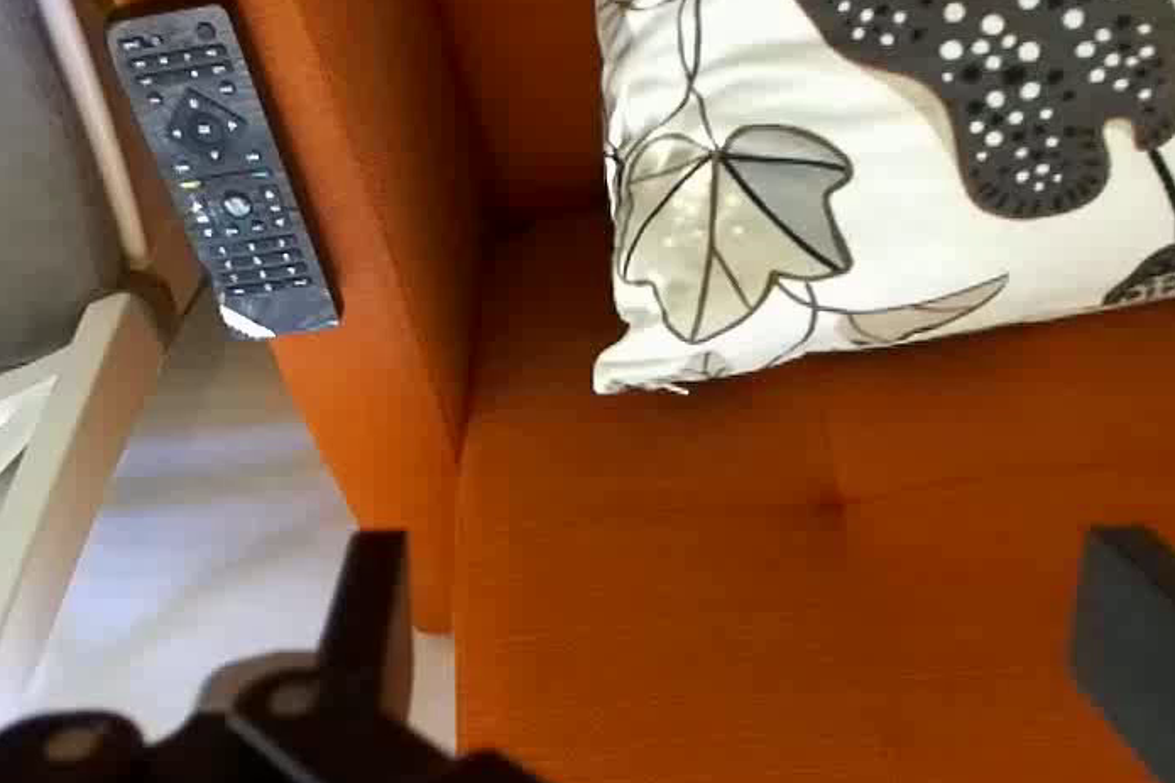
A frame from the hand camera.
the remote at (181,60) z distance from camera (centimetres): 49.2
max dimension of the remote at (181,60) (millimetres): 154
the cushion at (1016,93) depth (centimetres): 48.1
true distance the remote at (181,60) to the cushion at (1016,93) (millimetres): 327
